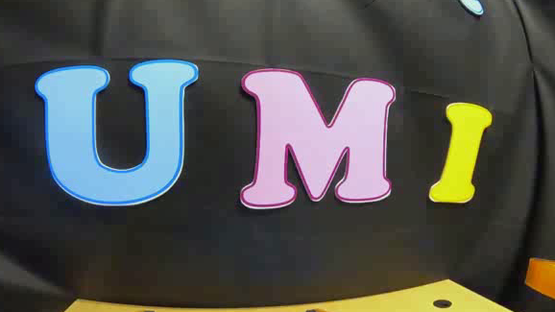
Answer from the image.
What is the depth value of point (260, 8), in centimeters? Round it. 61 cm.
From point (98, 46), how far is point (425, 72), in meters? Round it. 0.75 m.
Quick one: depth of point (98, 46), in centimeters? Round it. 53 cm.
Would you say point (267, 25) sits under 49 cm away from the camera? No.
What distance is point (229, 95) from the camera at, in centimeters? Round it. 59 cm.
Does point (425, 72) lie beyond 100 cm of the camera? No.
